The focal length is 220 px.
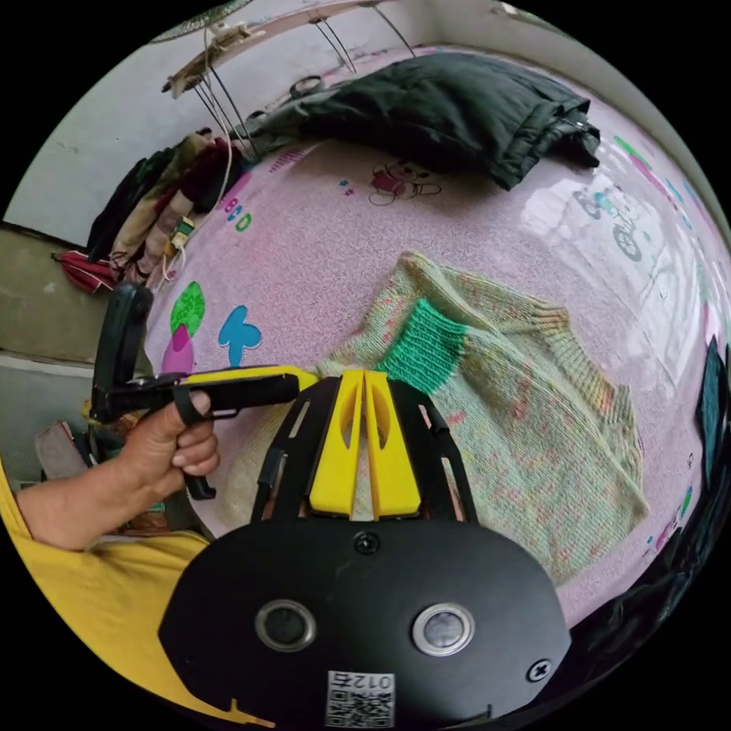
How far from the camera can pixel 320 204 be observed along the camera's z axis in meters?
0.289

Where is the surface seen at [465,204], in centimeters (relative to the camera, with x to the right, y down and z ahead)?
(12.7, -20.1, 22.2)

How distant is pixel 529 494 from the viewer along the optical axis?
0.441 ft

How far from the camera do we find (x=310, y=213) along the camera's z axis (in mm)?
291

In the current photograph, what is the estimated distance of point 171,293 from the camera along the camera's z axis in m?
0.392

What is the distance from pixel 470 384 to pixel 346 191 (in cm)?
31.9

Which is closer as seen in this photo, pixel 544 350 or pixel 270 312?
pixel 544 350

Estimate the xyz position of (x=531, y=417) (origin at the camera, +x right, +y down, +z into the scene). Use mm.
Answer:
(135, 41, 150)

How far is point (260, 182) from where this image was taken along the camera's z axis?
1.201 feet

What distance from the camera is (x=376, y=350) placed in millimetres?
195

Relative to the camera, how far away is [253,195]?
1.182 ft

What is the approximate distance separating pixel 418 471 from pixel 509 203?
0.323 meters

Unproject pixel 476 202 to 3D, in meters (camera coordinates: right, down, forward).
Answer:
(0.141, -0.204, 0.218)

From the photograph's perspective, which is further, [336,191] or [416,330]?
[336,191]

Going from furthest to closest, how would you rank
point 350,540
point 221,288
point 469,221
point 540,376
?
point 221,288, point 469,221, point 540,376, point 350,540

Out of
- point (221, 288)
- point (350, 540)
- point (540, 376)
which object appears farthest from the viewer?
point (221, 288)

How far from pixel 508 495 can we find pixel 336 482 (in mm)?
158

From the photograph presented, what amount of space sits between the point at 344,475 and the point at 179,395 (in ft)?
0.480

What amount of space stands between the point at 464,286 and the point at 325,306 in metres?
0.152

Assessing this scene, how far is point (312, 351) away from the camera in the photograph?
0.244 meters

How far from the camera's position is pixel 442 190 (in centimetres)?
23.4

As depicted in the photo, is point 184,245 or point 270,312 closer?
point 270,312

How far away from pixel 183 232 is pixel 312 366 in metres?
0.580
